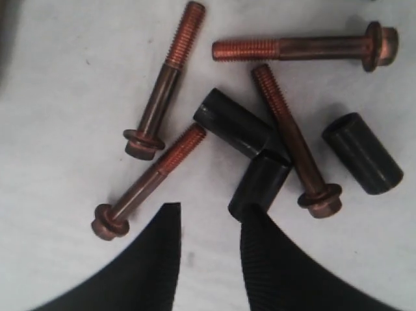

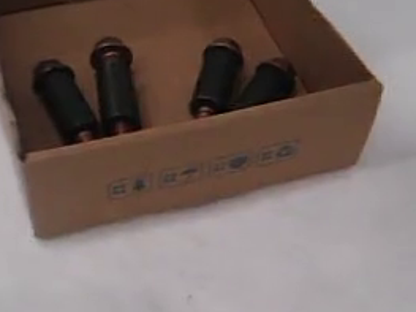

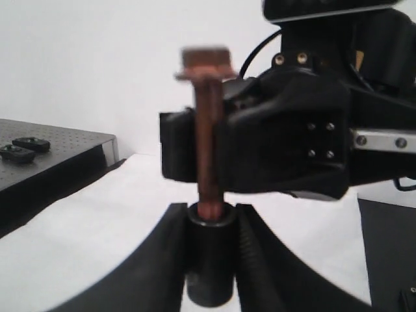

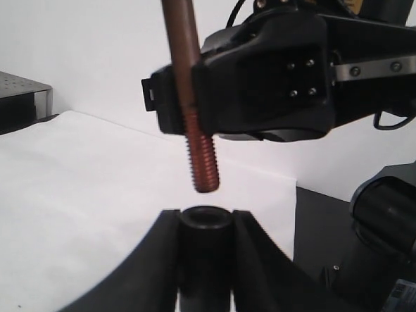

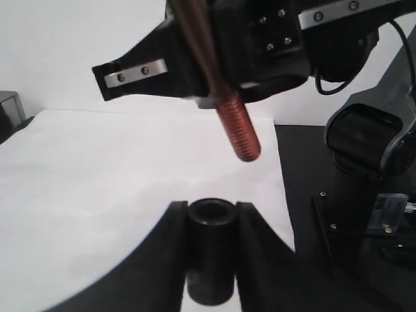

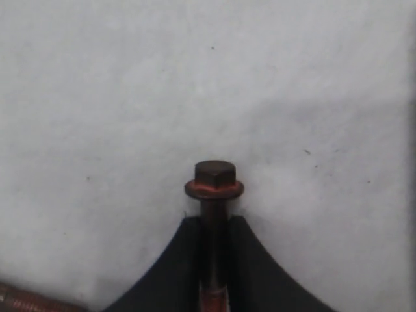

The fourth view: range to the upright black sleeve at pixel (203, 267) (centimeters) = 10.5
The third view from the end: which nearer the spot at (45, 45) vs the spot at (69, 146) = spot at (69, 146)
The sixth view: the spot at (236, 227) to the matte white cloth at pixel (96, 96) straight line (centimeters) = 6.3
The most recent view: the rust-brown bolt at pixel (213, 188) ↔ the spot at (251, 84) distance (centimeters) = 3.7
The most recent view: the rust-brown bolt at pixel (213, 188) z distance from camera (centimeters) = 10.1
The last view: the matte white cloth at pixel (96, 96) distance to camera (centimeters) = 10.6
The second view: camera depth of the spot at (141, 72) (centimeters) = 39.9
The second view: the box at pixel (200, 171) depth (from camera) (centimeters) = 32.8
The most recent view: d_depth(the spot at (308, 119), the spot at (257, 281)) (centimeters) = 3.3
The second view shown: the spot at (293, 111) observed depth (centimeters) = 31.5
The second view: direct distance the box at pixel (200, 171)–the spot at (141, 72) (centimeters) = 9.2
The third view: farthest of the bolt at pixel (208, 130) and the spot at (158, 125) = spot at (158, 125)
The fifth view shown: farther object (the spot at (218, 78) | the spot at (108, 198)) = spot at (108, 198)
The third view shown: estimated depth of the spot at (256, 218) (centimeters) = 10.3
